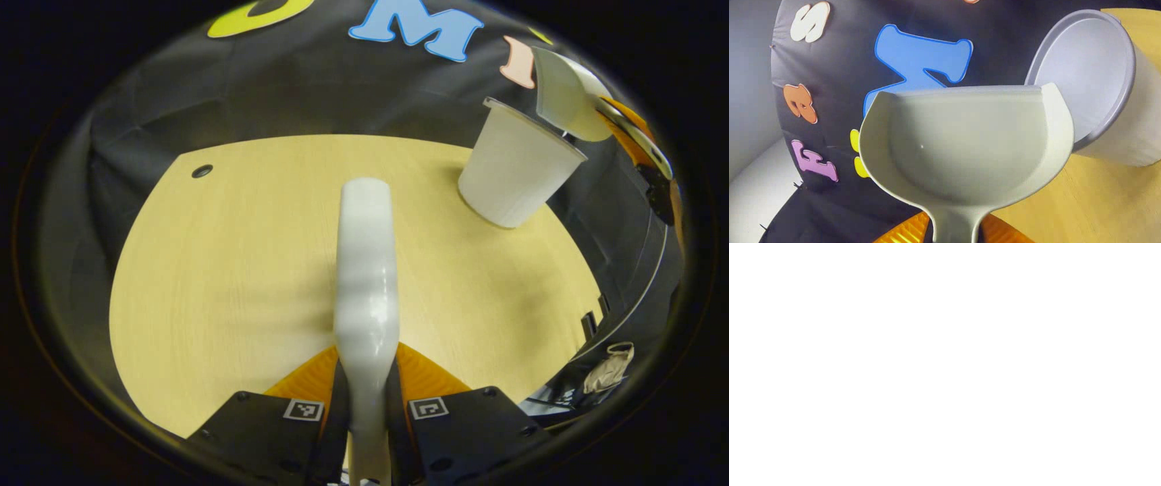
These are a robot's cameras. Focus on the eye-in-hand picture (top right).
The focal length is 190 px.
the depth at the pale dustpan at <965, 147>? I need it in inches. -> Roughly 6.6in.
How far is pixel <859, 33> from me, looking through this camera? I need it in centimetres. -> Estimated at 51.2cm.
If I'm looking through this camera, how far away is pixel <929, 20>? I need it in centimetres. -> The camera is 47.8cm from pixel <929, 20>.
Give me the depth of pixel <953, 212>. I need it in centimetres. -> The depth is 11.6cm.
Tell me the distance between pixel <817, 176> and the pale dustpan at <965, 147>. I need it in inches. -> Roughly 46.5in.
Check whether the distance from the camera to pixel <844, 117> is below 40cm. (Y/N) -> N
